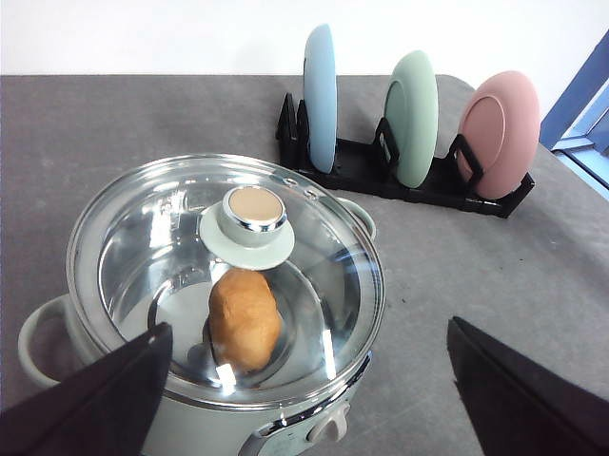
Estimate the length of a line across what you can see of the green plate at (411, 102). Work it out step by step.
Actual size ≈ 19.5 cm
Opposite edges: (411, 52), (411, 187)
Apparent size = 187 - 52 = 135 px
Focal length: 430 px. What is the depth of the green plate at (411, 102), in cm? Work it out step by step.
Depth = focal length * actual size / apparent size = 430 * 19.5 / 135 = 62.1 cm
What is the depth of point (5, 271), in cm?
43.0
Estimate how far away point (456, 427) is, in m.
0.45
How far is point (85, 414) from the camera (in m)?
0.08
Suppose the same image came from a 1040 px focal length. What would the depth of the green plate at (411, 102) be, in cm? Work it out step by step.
Depth = focal length * actual size / apparent size = 1040 * 19.5 / 135 = 150.2 cm
